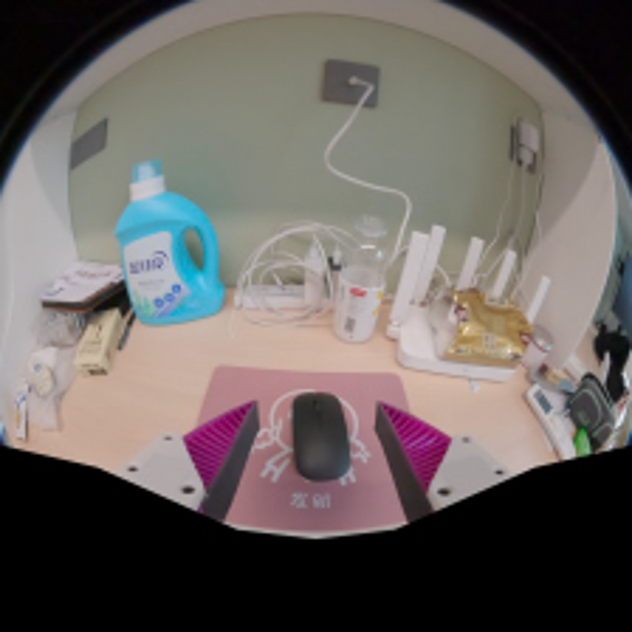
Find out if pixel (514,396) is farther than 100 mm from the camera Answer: yes
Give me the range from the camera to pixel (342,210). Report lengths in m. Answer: It's roughly 0.392 m from the lens.
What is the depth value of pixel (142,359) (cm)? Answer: Looks like 31.3 cm.
